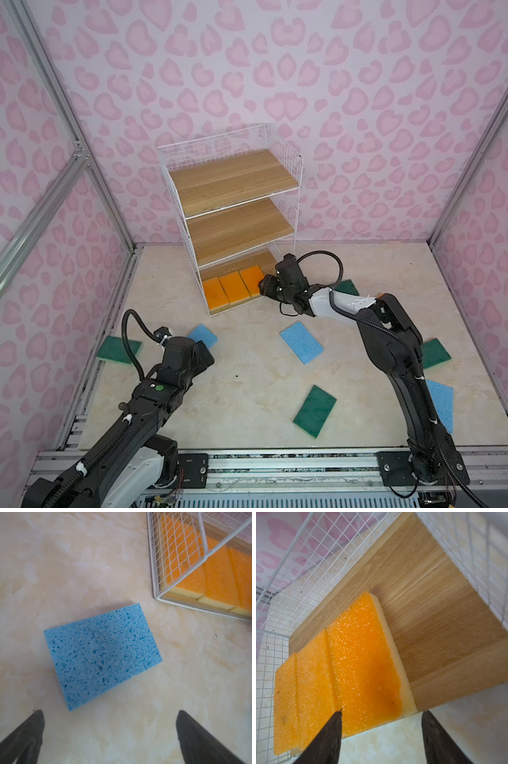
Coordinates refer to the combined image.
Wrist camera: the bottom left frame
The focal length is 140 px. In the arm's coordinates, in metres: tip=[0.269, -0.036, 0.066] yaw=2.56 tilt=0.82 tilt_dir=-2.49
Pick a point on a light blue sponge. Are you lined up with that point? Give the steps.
Light blue sponge: at (102, 654)
Spot straight below the gripper: (88, 706)
Offset right in the picture ≈ 0.010 m
Offset up in the picture ≈ 0.051 m
Picture right, in the arm's axes = (cos(yaw), sin(yaw)) = (cos(2.56), sin(2.56)) = (-0.836, 0.549)
Picture up, in the arm's axes = (-sin(yaw), cos(yaw)) = (-0.549, -0.836)
Move = offset right · picture right + offset up · picture up = 0.010 · (-0.836, 0.549) + 0.051 · (-0.549, -0.836) = (-0.036, -0.037) m
Goal = tip + move = (0.269, -0.036) + (-0.036, -0.037) = (0.233, -0.073) m
Length of the move = √((-0.036)² + (-0.037)²) = 0.052 m
Lined up (within 0.02 m)? 0.052 ≥ 0.02, so no
